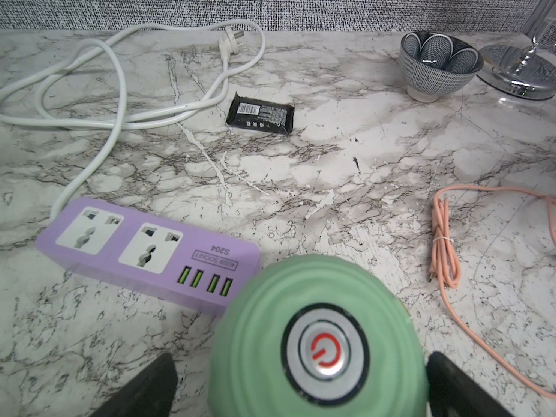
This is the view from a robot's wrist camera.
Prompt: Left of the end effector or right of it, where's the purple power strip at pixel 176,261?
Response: Left

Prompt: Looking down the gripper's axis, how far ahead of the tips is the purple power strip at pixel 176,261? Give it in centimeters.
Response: 8.2 cm

